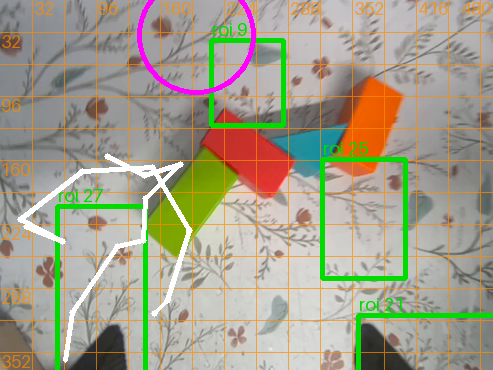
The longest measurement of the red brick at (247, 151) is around 6 centimeters.
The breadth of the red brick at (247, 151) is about 3 centimeters.
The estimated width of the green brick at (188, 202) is 3 centimeters.
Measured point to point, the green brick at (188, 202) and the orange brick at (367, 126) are 13 centimeters apart.
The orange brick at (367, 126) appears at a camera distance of 24 centimeters.
